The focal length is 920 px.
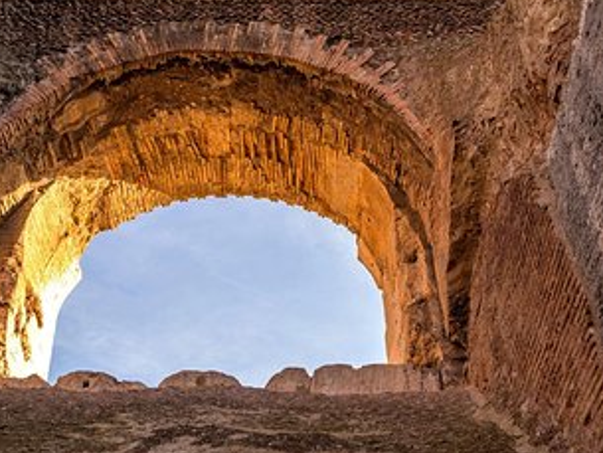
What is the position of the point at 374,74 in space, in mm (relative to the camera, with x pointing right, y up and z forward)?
(575, 1195, 7166)

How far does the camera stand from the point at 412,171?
7.15m

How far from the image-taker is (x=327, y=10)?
7.59 m

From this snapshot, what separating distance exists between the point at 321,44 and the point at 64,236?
11.9 ft

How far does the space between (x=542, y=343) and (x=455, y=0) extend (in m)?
4.72

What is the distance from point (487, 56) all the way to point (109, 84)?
125 inches

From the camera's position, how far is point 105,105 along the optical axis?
7464mm

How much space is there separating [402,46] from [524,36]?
2890 millimetres

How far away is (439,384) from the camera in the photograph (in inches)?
234

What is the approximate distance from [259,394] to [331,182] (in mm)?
3920

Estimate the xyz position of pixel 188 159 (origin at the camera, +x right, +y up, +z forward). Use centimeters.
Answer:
(-104, 63, 854)

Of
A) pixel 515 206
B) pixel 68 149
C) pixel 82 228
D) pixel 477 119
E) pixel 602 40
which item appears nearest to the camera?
pixel 602 40

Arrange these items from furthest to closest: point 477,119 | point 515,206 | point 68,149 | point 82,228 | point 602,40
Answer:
point 82,228 > point 68,149 > point 477,119 > point 515,206 > point 602,40

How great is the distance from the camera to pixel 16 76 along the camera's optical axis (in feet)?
22.8

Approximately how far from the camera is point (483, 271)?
17.0ft

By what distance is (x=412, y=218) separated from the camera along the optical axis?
7.44 m

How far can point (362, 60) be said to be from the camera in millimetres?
7227

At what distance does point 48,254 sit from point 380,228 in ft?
10.7

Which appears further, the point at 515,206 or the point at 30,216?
the point at 30,216

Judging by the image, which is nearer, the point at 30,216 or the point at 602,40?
the point at 602,40

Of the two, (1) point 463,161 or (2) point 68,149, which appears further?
(2) point 68,149

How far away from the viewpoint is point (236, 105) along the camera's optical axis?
7792 mm

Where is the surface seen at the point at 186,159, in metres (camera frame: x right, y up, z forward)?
(-1.06, 0.63, 8.53)
